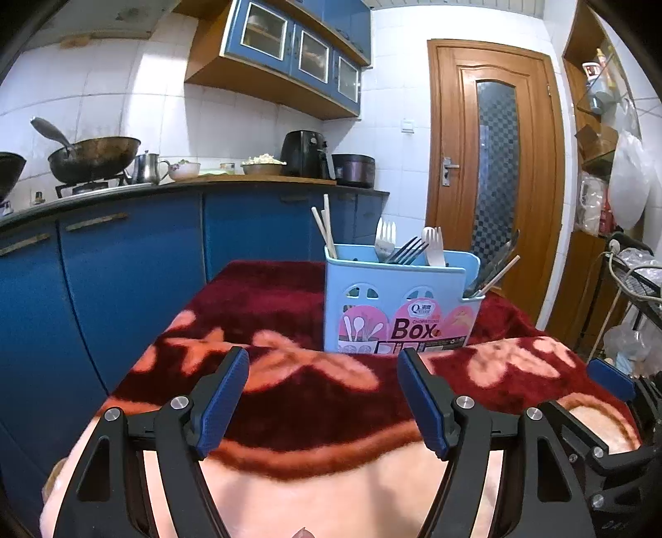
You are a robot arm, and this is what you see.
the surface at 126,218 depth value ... 41.9 cm
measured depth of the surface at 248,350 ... 25.7 cm
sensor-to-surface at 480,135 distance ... 110.9 cm
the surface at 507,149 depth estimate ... 104.2 cm
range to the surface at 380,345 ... 27.1 cm
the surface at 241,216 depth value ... 70.2 cm
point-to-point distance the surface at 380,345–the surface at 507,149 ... 151.5 cm
